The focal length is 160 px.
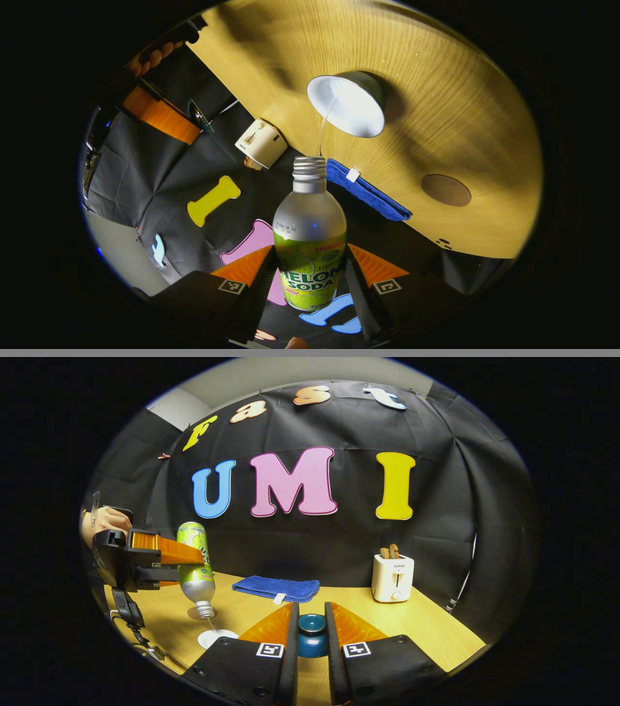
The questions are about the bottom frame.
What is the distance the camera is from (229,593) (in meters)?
0.612

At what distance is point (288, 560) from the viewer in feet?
2.441

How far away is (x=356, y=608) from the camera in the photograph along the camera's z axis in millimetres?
466

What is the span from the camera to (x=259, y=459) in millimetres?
683

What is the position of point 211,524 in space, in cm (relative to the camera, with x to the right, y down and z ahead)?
(-59.2, -7.3, 79.2)

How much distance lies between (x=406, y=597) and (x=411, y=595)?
0.085m

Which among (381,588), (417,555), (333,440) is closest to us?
(381,588)

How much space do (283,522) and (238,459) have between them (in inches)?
19.54

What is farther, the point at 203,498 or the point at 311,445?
the point at 203,498

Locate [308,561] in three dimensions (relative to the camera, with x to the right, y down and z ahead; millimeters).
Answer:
(-13, 138, 725)

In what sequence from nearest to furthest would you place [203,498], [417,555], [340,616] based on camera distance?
[340,616]
[417,555]
[203,498]

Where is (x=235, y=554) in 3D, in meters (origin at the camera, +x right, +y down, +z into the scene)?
(-0.421, 0.118, 0.796)

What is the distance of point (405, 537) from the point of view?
58.1cm

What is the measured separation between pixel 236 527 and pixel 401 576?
792mm

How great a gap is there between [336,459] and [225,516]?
65.9 cm

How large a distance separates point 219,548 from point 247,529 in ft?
0.857

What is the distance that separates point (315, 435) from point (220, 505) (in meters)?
0.654

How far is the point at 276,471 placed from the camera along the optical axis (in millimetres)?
674

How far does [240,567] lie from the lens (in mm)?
806

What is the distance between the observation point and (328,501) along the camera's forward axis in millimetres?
645

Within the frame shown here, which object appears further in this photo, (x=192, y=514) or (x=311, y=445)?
(x=192, y=514)

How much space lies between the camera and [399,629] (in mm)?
292

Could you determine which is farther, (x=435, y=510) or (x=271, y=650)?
(x=435, y=510)
